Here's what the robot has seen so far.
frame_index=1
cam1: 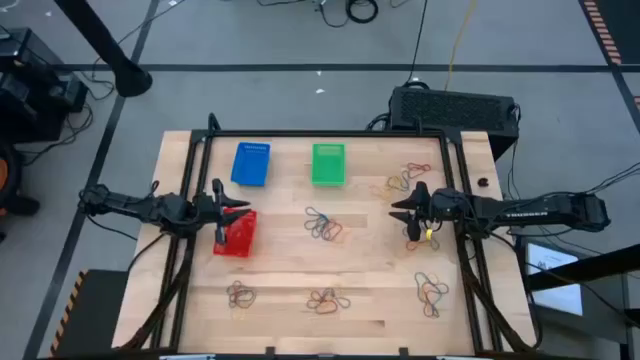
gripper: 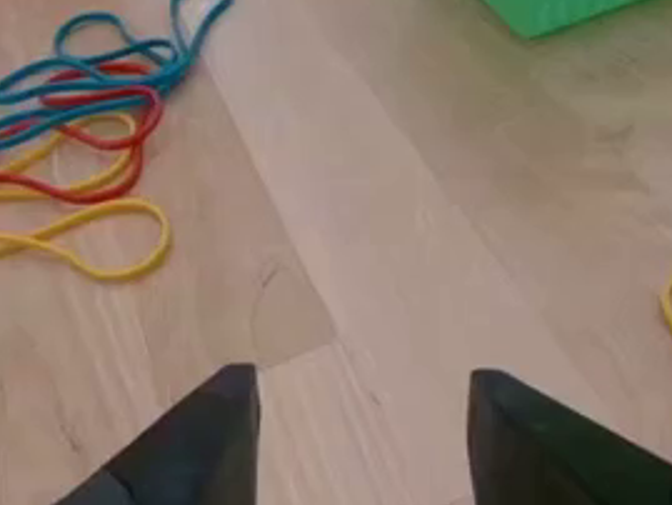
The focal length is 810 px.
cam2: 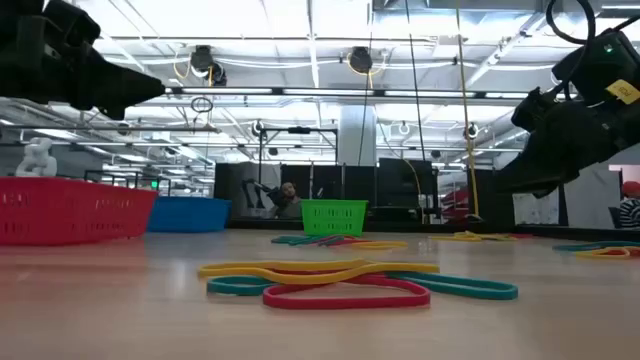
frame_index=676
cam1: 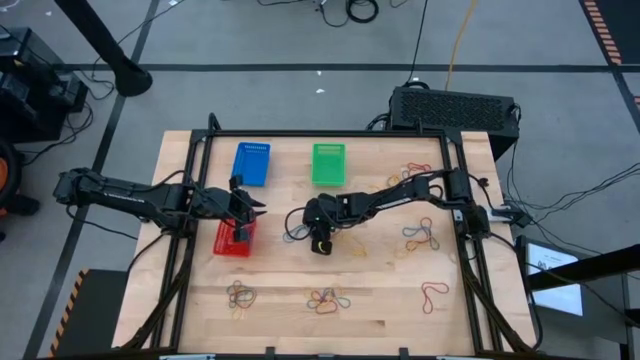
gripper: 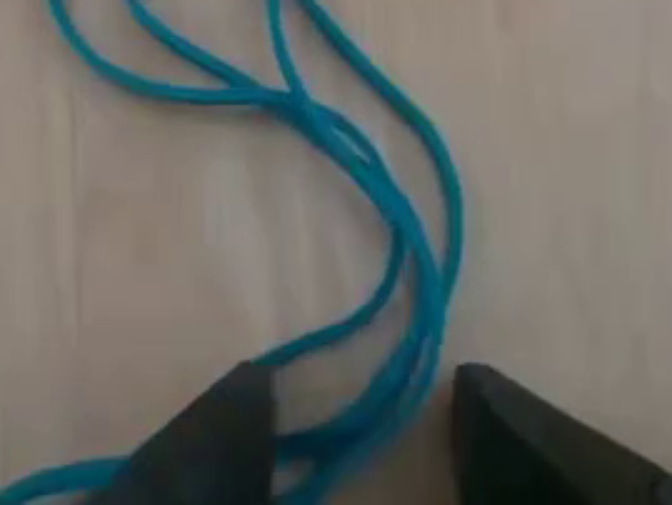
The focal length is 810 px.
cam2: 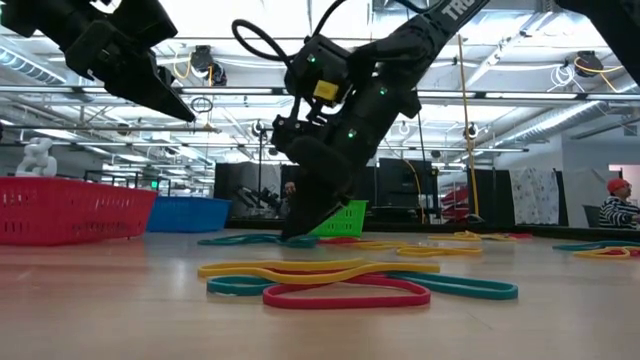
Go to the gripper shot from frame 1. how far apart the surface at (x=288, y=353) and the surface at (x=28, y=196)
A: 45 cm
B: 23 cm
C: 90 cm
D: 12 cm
D
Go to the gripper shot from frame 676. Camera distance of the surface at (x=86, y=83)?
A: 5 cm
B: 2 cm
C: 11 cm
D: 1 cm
C
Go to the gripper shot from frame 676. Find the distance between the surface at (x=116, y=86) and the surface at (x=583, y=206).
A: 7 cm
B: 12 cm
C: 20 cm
A
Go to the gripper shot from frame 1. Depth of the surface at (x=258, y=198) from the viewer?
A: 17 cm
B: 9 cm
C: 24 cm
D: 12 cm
C
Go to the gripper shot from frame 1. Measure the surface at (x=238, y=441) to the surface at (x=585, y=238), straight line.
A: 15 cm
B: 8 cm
A
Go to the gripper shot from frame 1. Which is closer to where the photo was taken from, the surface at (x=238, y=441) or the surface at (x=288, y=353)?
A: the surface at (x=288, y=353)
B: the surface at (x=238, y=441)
B
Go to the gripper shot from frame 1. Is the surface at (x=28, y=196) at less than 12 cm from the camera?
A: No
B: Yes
A
